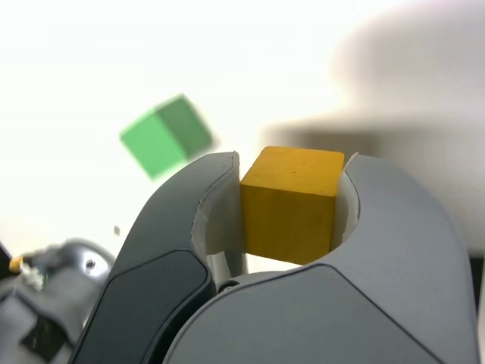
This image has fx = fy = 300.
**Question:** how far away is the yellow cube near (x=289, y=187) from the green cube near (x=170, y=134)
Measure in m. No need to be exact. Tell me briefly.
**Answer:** 0.11 m or so.

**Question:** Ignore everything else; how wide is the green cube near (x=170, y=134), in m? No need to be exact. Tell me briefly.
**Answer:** About 0.04 m across.

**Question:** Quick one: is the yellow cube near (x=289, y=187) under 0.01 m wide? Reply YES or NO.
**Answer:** NO

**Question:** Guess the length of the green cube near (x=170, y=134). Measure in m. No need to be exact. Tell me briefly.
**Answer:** Best guess, 0.05 m.

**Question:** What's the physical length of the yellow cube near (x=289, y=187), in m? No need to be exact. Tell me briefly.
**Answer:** around 0.05 m

